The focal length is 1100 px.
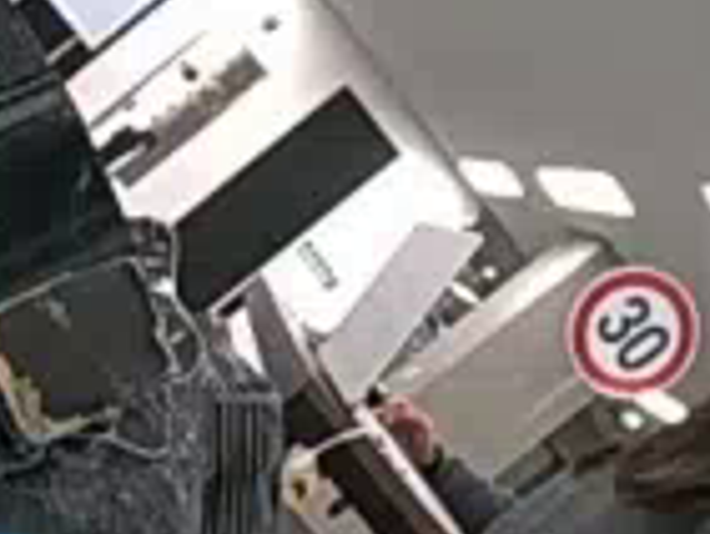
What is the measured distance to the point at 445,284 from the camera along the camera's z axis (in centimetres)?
144.8

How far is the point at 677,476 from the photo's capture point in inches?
60.67

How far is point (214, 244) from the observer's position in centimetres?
722.6

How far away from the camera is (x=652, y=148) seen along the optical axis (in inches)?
198.75

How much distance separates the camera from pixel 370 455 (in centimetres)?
128.4

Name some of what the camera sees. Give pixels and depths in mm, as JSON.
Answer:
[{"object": "round road sign", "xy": [631, 329], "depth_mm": 3939}]

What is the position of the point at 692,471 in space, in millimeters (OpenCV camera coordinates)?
(456, 281, 1537)

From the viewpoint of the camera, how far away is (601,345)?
3.94 metres

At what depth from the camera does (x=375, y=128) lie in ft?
24.44

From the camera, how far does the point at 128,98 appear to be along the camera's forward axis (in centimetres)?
711.3
